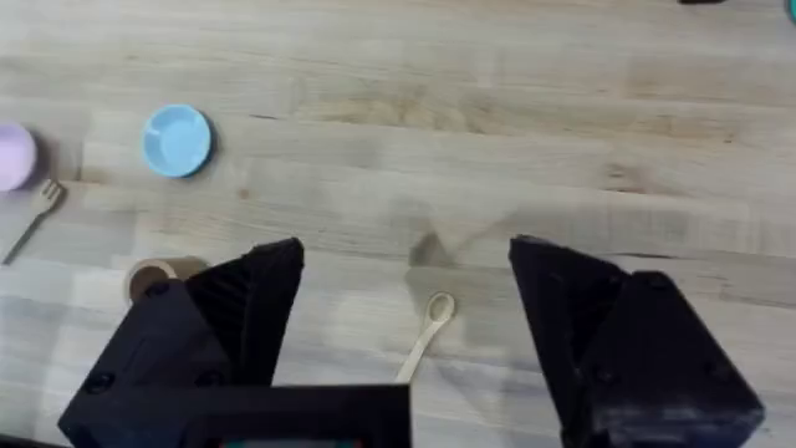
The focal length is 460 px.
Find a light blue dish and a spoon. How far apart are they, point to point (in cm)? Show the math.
Light blue dish: pixel (178, 138), depth ≈ 49.4 cm
Spoon: pixel (440, 309), depth ≈ 44.8 cm
Difference across the image ≈ 33.2 cm
Depth difference = 49.4 − 44.8 = 4.6 cm
Total distance = √(difference across the image² + depth difference²) = √(33.2² + 4.6²) = 33.5 cm
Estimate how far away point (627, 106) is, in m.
0.439
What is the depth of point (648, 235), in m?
0.429
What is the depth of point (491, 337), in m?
0.442
